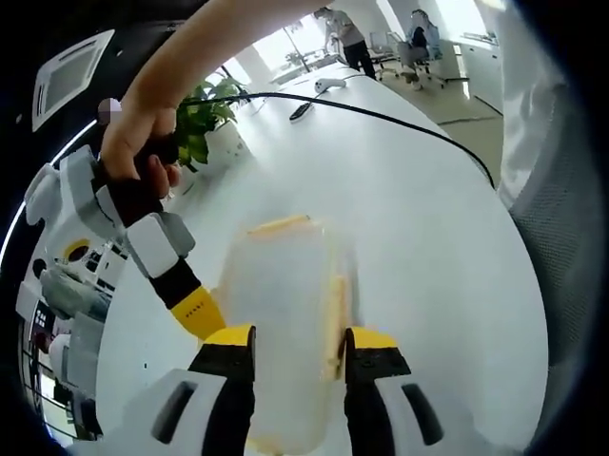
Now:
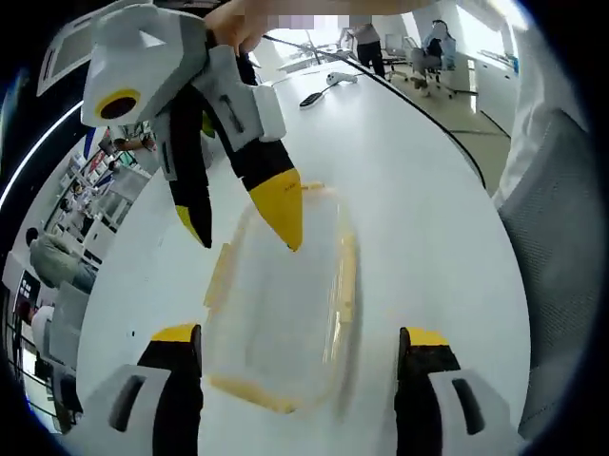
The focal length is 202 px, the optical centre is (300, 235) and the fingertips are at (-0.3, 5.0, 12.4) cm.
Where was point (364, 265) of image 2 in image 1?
[362, 283]
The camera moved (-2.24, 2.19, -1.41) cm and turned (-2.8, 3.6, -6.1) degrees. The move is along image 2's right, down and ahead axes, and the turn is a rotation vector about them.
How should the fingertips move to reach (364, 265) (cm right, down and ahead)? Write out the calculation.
In image 1: (362, 283)
Lens distortion: too large to triangulate
Depth by eye ≈ 19.7 cm
Right of the camera ≈ 6.5 cm
Down from the camera ≈ 3.1 cm
Offset = (right, down, depth) - fingertips = (6.5, 3.1, 19.7) - (-0.3, 5.0, 12.4) = (6.8, -1.9, 7.3) cm
If I closed now, would that point be between the fingertips? no
